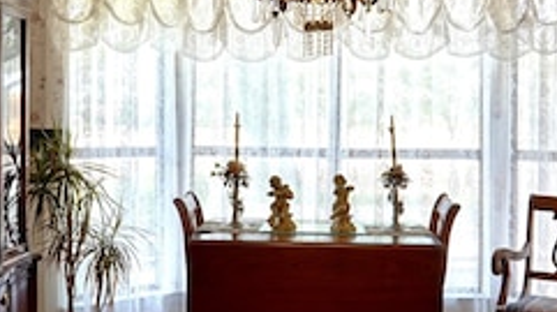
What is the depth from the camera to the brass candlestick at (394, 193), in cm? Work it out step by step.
Edge pixels: (387, 167), (400, 227)
Actual size across the view ~ 27.9 cm
Apparent size = sqrt((400 - 387)**2 + (227 - 167)**2) = 61 px
Focal length ~ 850 px
Distance from the camera = focal length * actual size / apparent size = 850 * 27.9 / 61 = 388.8 cm
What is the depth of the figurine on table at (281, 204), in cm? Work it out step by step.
Edge pixels: (280, 177), (279, 232)
Actual size across the view ~ 24.0 cm
Apparent size = sqrt((280 - 279)**2 + (232 - 177)**2) = 55 px
Distance from the camera = focal length * actual size / apparent size = 850 * 24.0 / 55 = 370.9 cm
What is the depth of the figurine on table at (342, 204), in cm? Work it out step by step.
Edge pixels: (341, 174), (342, 236)
Actual size across the view ~ 27.4 cm
Apparent size = sqrt((342 - 341)**2 + (236 - 174)**2) = 62 px
Distance from the camera = focal length * actual size / apparent size = 850 * 27.4 / 62 = 375.6 cm
